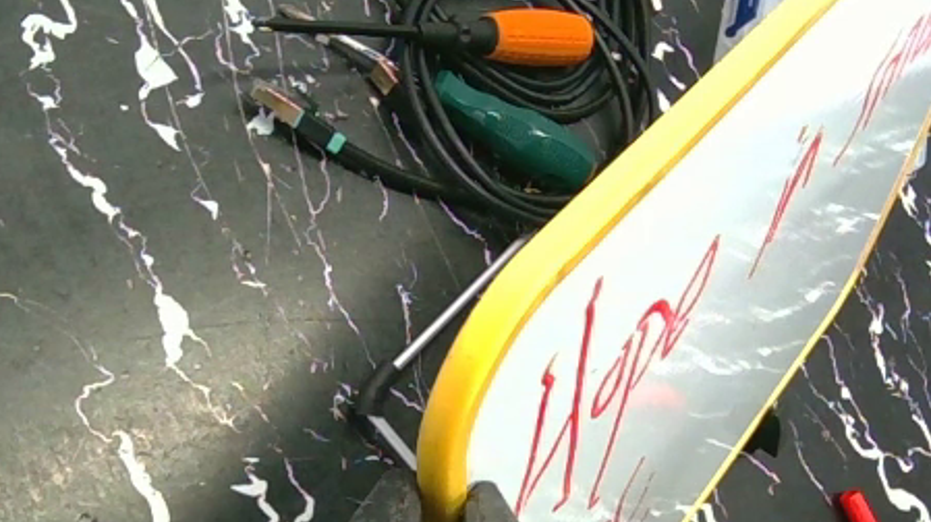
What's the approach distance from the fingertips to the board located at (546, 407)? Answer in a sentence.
Ignoring sideways offset, the board located at (546, 407) is ahead of the fingertips along the tool axis by 1.3 cm.
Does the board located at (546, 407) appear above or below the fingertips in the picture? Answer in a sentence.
In the picture, the board located at (546, 407) is above the fingertips.
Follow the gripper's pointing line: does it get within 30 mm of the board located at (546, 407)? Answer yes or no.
Yes
